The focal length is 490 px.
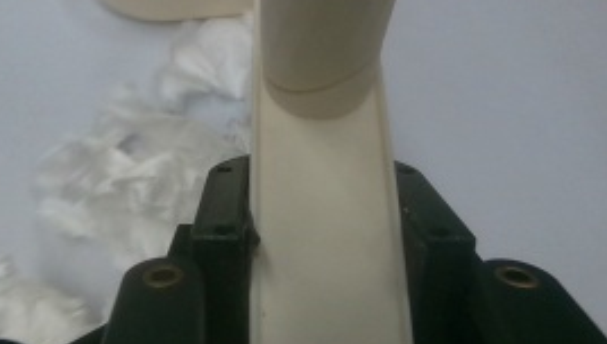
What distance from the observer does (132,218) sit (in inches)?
6.36

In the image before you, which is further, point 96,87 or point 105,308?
point 96,87

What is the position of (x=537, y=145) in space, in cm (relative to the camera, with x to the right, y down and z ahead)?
(10.1, -1.1, 22.2)

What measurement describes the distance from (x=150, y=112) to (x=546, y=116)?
175 millimetres

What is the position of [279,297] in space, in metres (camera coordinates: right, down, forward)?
(-0.004, 0.021, 0.080)

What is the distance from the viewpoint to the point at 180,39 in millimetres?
204

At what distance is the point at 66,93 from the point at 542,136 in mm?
199

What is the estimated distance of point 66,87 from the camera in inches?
7.11

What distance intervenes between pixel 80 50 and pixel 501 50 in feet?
0.636

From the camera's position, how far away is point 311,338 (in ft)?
0.254

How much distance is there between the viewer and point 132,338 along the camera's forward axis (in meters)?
0.058

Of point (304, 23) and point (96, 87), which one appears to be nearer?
point (304, 23)

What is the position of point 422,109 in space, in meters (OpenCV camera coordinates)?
(0.051, -0.027, 0.217)

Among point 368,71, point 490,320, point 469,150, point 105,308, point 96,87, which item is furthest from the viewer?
point 469,150

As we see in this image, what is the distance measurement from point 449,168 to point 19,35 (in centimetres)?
18.1

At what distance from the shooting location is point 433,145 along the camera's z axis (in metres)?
0.208

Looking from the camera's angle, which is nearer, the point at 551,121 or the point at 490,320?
the point at 490,320

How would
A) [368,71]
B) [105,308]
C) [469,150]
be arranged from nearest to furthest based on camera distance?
[368,71] < [105,308] < [469,150]

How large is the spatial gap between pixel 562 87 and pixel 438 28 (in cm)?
6.5

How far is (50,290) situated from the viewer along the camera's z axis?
0.473ft

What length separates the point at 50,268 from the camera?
0.483 ft

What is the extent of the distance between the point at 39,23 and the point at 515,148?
0.674 ft

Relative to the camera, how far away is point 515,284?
72mm
